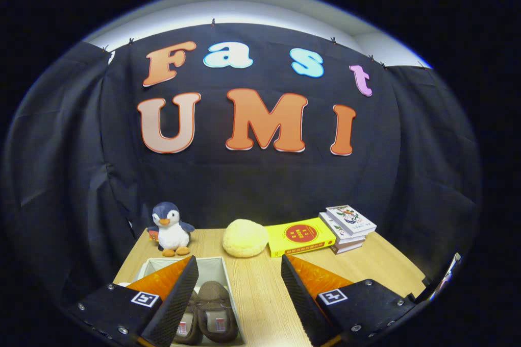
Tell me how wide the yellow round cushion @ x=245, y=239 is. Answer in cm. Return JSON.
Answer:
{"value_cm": 15.2}
